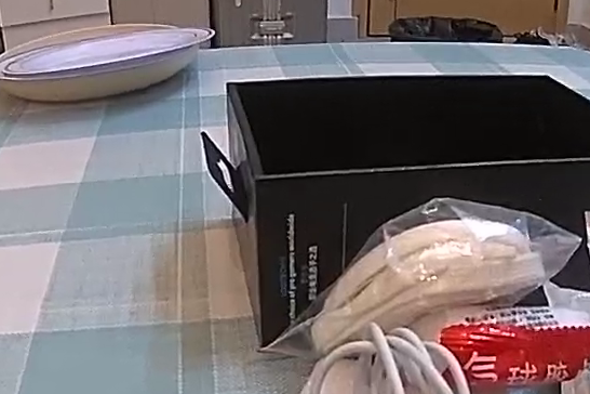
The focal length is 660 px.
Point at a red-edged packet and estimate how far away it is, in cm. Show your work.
Location: (531, 345)
Edge pixels: (529, 306), (532, 384)
Size in the image = sqrt((532 - 529)^2 + (384 - 306)^2) = 78 px
Real size: about 2.3 cm
Depth = focal length * real size / size in the image = 660 * 2.3 / 78 = 19.5 cm
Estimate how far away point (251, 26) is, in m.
1.90
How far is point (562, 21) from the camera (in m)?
2.53
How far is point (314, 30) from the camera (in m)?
1.94
